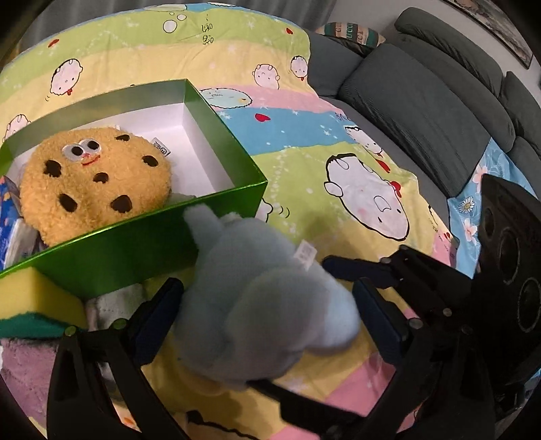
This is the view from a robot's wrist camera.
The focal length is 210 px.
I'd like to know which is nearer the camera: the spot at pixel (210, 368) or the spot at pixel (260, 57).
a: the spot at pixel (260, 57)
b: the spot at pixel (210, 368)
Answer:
b
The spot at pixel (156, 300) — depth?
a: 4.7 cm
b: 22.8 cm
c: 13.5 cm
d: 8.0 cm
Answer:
d
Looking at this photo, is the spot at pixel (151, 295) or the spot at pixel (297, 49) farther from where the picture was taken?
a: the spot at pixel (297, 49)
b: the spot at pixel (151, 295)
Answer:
a
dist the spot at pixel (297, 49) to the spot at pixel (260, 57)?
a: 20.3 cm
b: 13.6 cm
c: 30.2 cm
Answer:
b
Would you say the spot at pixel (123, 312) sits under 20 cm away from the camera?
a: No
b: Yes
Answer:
b
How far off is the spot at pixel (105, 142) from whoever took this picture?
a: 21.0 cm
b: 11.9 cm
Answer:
b
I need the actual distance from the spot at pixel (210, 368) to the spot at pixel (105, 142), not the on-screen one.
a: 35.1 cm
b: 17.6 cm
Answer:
b
